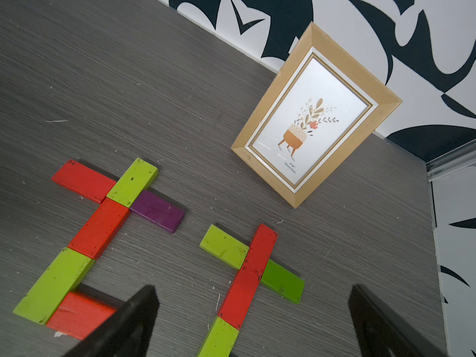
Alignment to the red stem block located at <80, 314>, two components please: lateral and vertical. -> 173 mm to the left, then 108 mm down
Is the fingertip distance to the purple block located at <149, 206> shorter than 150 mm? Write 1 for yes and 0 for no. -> 0
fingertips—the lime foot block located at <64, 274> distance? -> 227 mm
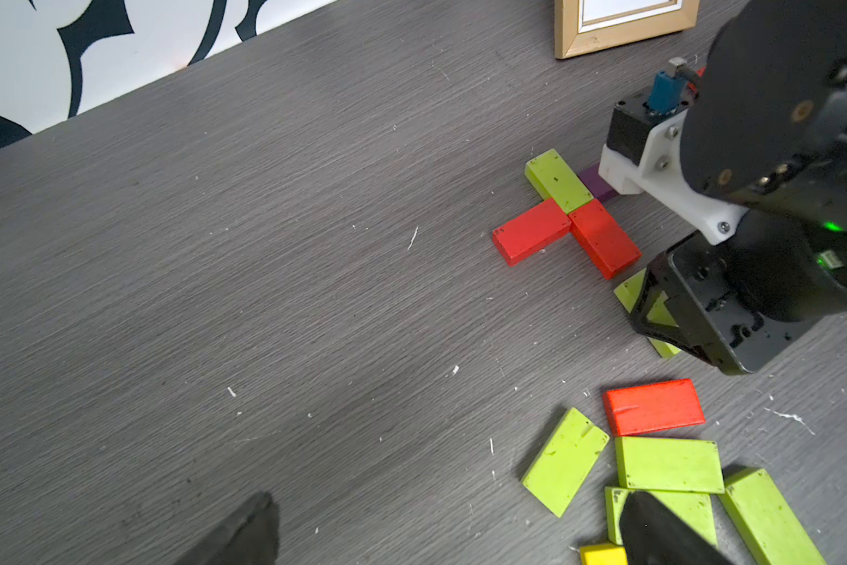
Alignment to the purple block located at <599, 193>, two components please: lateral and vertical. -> 130 mm to the right, then 30 mm up
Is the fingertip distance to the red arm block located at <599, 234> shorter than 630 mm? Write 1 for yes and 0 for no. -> 1
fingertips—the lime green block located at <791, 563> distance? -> 250 mm
